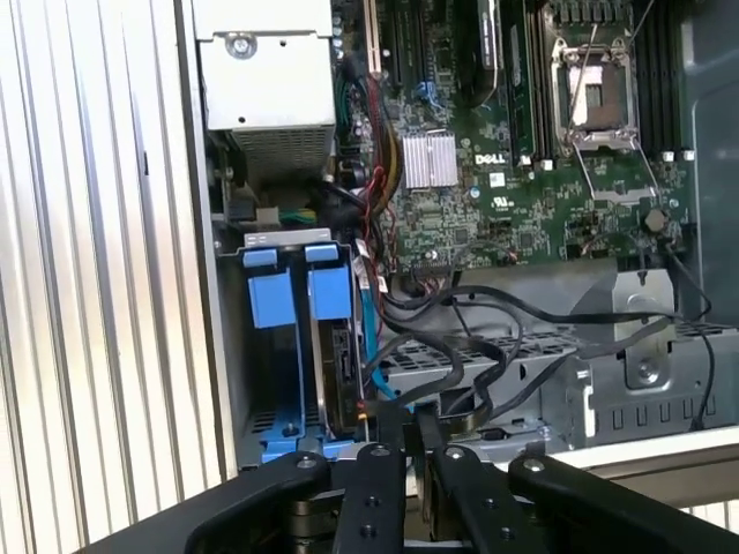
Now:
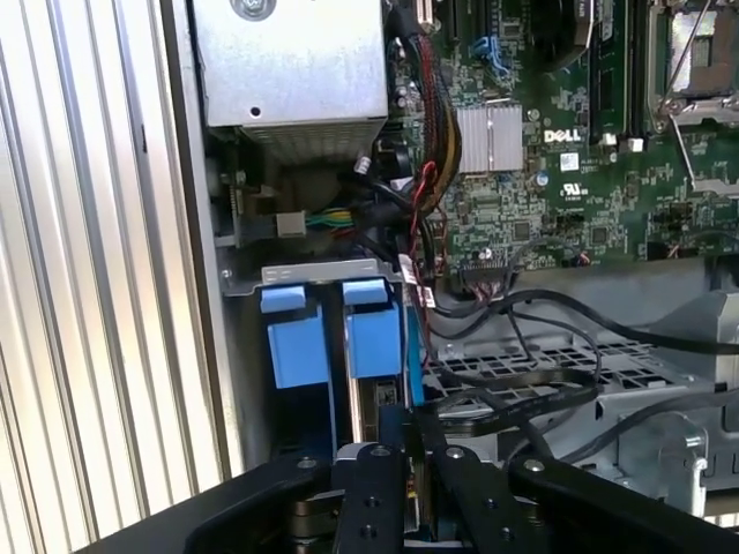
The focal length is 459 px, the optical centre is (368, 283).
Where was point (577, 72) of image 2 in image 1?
[498, 109]
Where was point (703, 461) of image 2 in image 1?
[590, 388]
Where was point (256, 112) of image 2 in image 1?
[242, 120]
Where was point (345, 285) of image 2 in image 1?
[307, 248]
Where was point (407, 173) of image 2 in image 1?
[362, 184]
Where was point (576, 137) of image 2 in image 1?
[501, 160]
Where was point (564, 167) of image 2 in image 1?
[492, 184]
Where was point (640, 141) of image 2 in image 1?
[550, 162]
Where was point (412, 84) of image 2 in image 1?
[367, 119]
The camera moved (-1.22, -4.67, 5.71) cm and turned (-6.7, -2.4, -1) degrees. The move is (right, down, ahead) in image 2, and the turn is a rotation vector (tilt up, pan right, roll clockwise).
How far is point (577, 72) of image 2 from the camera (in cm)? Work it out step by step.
Match in image 1: (498, 109)
Lens distortion: small
Without the rotation = (498, 109) rotated by (6.7, 2.4, 1) degrees = (530, 44)
Shift in x = 530 - 577 = -47 px
Pixels from centre = 530 - 368 = 162 px
Depth = (focal length × move right - pixels from centre × move ahead) / shift = (459 × (-1.22) - 162 × 5.71) / (-47) = (-559.98 - 925.02) / (-47) = -1485 / (-47) = 31.6 cm
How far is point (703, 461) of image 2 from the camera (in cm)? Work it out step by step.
Match in image 1: (590, 388)
Lens distortion: small
Without the rotation = (590, 388) rotated by (6.7, 2.4, 1) degrees = (608, 338)
Shift in y = 338 - 461 = -123 px
Pixels from centre = 338 - 283 = 55 px
Depth = (focal length × move down - pixels from centre × move ahead) / shift = (459 × (-4.67) - 55 × 5.71) / (-123) = (-2143.53 - 314.05) / (-123) = -2457.58 / (-123) = 20.0 cm
